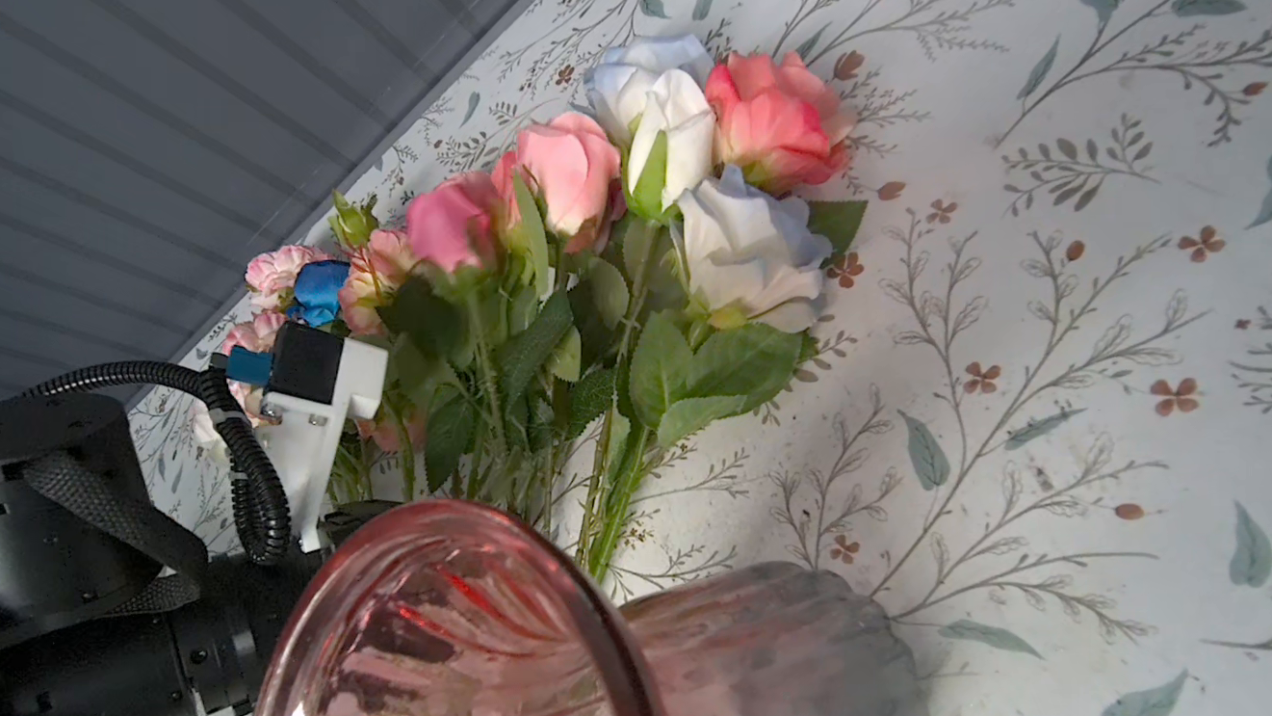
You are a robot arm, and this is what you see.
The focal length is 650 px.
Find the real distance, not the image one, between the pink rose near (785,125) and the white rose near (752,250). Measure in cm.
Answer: 5.7 centimeters
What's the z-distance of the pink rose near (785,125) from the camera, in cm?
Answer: 28.2 centimeters
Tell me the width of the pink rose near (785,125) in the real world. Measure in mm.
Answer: 55 millimeters
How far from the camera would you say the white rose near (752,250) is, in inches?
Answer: 10.7 inches
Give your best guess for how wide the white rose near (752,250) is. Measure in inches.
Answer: 2.4 inches
